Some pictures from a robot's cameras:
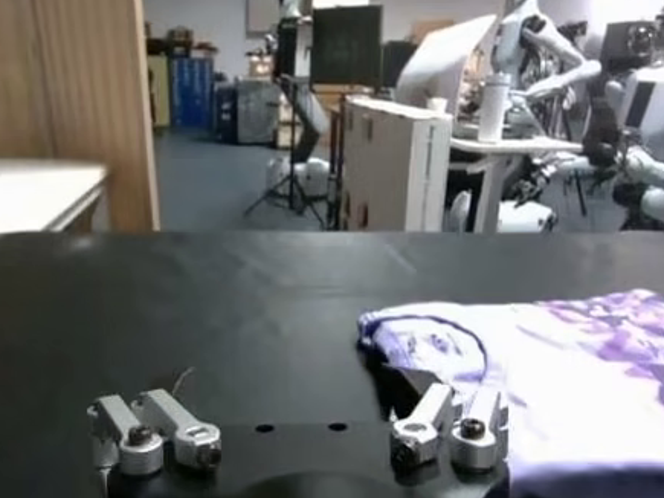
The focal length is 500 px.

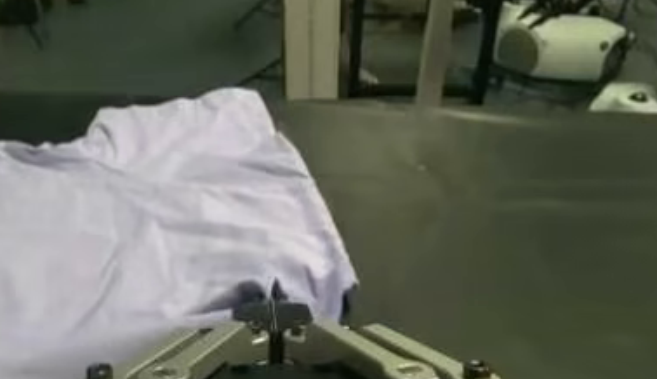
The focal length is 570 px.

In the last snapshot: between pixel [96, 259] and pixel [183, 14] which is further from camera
Pixel [183, 14]
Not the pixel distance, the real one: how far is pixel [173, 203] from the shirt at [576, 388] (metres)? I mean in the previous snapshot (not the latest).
Around 3.63 metres
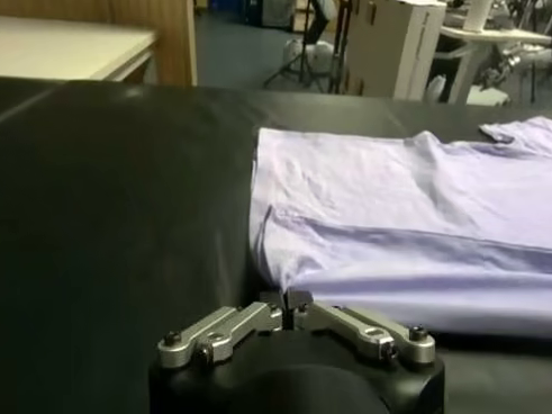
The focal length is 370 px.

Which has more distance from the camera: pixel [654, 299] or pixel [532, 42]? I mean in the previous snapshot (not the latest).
Pixel [532, 42]
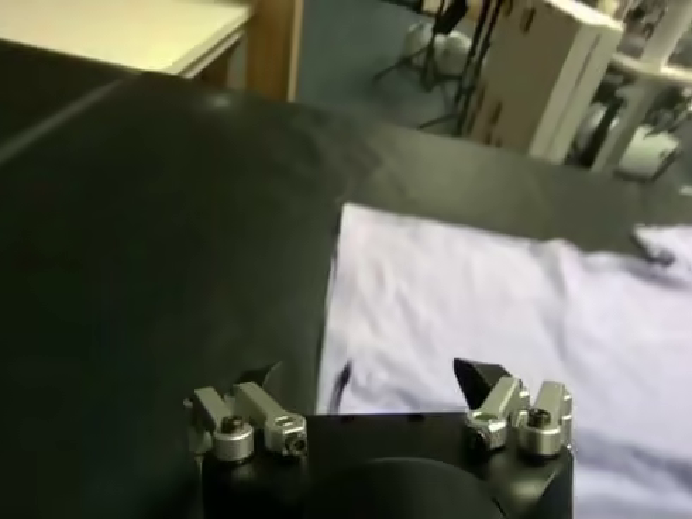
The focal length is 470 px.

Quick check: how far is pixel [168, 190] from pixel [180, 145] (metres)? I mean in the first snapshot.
Around 2.18 metres
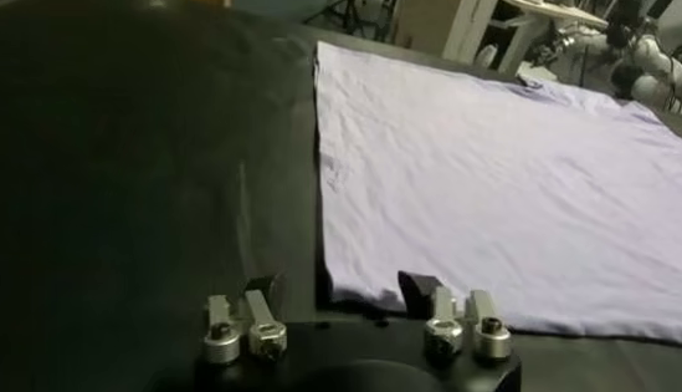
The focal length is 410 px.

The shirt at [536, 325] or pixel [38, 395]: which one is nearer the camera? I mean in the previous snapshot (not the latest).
Pixel [38, 395]
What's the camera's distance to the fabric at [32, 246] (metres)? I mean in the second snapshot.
Around 0.34 metres
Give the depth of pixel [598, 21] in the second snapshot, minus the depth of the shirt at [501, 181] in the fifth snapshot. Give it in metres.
2.21 metres
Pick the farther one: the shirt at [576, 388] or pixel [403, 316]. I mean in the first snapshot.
Pixel [403, 316]
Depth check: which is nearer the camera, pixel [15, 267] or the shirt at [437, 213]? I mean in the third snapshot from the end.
Pixel [15, 267]
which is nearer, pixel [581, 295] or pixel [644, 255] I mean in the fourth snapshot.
Pixel [581, 295]
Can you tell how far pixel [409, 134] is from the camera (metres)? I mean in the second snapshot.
Around 0.48 metres
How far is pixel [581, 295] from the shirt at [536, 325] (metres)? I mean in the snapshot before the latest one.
Around 0.07 metres
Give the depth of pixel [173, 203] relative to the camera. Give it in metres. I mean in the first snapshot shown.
Around 3.67 metres
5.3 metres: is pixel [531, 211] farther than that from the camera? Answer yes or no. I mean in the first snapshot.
No
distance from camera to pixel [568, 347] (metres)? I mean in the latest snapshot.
Around 0.24 metres
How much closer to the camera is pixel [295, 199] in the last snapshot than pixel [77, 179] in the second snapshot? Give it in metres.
0.11 metres
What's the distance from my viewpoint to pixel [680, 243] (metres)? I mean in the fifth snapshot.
Around 0.37 metres
